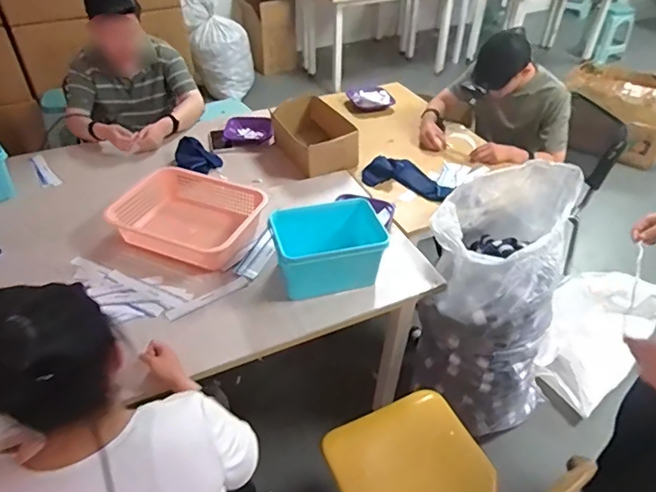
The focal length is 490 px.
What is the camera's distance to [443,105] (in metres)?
2.032

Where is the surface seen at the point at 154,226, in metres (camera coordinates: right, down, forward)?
(-0.511, -0.057, 1.434)

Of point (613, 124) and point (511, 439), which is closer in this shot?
point (511, 439)

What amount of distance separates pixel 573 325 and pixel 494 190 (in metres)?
1.015

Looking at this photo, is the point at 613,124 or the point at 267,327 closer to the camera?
the point at 267,327

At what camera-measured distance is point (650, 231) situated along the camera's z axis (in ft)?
3.831

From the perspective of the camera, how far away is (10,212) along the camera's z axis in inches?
61.03

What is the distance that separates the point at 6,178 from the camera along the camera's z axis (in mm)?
1504

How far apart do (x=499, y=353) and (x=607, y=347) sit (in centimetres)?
83.4

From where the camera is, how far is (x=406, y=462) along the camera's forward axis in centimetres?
125.1

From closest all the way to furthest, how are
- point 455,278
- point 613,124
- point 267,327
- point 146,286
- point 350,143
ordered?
point 267,327
point 146,286
point 455,278
point 350,143
point 613,124

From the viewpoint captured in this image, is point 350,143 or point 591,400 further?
point 591,400

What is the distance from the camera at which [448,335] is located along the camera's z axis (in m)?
1.582

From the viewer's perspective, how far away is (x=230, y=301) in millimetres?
1235

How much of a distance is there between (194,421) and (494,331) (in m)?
0.959

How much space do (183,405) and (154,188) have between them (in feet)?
2.875

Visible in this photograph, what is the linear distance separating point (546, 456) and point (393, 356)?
0.786 metres

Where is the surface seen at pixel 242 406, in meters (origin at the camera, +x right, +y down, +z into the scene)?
(-0.324, 0.611, 1.844)

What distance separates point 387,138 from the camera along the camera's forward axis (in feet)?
6.487

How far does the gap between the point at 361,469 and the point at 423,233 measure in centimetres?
70.1

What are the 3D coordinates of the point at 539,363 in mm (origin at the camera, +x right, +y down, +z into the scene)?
(798, 444, 1836)

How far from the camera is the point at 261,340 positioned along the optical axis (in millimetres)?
1142

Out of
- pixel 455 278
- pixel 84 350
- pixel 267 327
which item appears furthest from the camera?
pixel 455 278
